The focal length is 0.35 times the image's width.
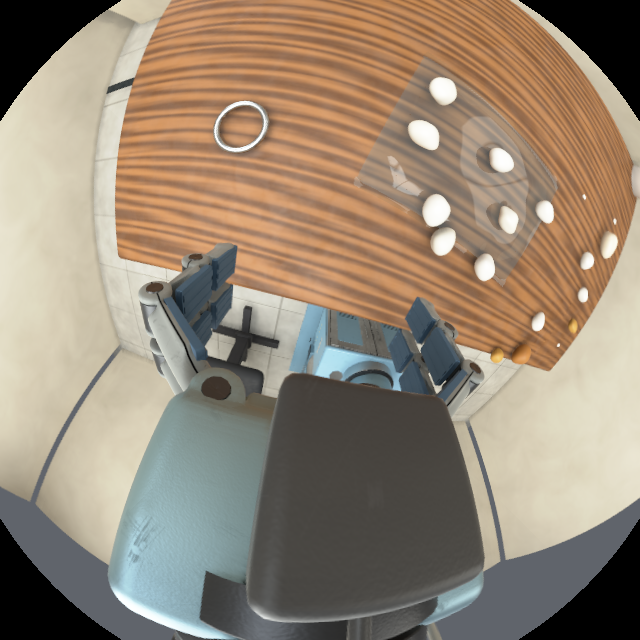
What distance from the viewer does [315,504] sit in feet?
0.06

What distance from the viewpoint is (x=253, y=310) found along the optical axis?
4.684 ft

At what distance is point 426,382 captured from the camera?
0.12 m

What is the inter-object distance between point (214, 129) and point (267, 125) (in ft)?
0.34

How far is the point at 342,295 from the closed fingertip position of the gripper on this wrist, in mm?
362

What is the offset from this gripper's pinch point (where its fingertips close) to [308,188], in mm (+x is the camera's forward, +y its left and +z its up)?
(225, 23, 232)

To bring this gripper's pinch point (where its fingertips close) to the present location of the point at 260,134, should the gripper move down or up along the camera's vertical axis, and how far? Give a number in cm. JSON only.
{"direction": "up", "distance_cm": 31.8}

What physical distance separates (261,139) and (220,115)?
0.10 meters

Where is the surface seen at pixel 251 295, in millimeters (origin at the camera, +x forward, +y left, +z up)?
(1363, 426, 152)

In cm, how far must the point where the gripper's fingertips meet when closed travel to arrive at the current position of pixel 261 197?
34.4

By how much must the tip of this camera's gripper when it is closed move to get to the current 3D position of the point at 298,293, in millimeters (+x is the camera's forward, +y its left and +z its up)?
(357, 49, 47)

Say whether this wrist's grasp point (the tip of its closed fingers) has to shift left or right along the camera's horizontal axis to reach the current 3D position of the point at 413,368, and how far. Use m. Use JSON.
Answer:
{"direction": "right", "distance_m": 0.056}

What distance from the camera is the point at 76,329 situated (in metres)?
1.05

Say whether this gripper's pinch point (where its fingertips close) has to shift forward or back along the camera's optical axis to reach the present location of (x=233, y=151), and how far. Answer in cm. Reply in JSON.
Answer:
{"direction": "forward", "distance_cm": 16.8}

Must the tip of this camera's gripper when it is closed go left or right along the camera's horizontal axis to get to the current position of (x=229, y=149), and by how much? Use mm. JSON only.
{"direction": "left", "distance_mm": 169}

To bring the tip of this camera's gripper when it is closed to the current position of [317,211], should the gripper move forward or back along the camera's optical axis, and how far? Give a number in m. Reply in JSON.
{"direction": "forward", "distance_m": 0.251}

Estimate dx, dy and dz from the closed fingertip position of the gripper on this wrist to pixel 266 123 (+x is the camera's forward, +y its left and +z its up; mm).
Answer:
(139, 96, 336)

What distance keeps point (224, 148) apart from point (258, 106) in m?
0.10

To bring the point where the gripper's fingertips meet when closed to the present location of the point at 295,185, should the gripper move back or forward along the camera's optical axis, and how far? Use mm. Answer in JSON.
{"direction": "forward", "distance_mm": 222}

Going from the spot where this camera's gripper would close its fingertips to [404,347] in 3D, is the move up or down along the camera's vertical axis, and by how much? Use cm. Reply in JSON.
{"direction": "down", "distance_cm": 3.1}
